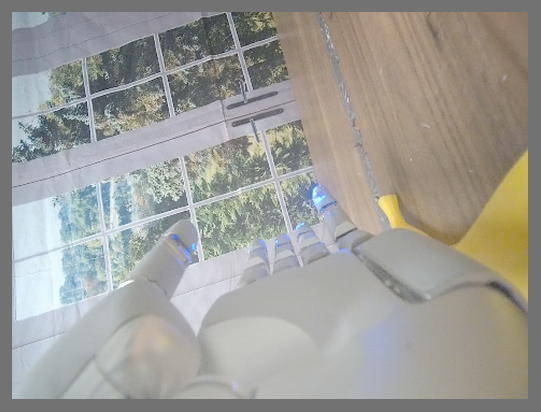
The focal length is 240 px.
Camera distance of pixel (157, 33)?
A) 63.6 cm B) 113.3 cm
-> A
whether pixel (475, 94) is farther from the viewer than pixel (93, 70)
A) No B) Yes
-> A
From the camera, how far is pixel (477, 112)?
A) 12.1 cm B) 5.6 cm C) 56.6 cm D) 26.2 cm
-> A
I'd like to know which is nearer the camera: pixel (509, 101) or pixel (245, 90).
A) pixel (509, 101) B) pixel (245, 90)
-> A
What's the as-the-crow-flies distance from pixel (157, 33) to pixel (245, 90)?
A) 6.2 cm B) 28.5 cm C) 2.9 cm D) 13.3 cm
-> B
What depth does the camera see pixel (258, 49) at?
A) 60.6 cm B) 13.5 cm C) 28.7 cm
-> A
